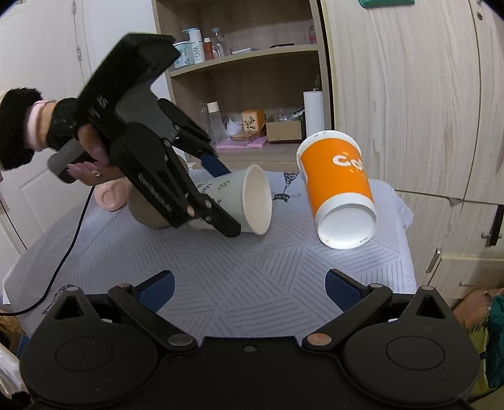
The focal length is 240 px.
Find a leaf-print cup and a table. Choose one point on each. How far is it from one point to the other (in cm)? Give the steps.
Leaf-print cup: at (249, 199), depth ~ 23.0 cm
Table: at (252, 278), depth ~ 20.9 cm
Gap across the image ~ 7.3 cm
Depth gap = 23.0 - 20.9 = 2.1 cm
Distance = sqrt(gap across the image**2 + depth gap**2) = sqrt(7.3**2 + 2.1**2) = 7.6 cm
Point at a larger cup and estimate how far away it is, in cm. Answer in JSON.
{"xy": [339, 189], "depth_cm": 20.2}
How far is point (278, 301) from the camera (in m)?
0.183
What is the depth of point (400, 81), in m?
0.372
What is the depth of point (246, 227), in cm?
22.3
